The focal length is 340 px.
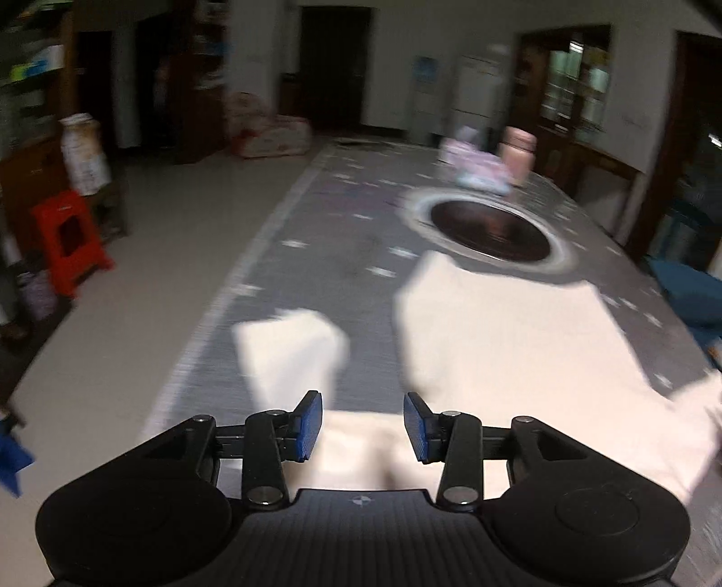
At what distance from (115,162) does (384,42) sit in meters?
3.870

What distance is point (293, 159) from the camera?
3.057 meters

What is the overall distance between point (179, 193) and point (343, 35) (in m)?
3.257

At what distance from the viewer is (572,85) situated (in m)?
2.381

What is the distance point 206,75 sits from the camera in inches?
106.03

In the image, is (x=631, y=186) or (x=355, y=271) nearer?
(x=355, y=271)

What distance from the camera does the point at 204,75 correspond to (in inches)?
104.98

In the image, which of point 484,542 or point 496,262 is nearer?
point 484,542

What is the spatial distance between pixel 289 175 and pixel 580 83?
3.103m

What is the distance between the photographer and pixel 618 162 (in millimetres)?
1675

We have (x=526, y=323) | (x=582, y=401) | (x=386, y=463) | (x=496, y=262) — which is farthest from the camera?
(x=496, y=262)

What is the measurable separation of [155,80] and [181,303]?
143.74 inches

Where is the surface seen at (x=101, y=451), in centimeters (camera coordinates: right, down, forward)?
(-84.0, 42.9, 76.4)

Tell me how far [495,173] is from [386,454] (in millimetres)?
664

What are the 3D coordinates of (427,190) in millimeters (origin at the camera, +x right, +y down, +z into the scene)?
(130, -258, 640)

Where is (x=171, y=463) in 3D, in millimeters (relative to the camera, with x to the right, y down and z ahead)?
(-45, 34, 64)

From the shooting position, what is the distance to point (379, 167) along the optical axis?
0.737 m

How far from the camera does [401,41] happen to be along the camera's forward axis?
339.3 cm

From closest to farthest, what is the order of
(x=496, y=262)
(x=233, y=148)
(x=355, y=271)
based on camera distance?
(x=355, y=271), (x=496, y=262), (x=233, y=148)

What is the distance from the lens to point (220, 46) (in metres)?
2.675

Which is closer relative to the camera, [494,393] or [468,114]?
[494,393]

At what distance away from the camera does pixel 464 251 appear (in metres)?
0.453

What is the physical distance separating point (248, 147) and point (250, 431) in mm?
3522
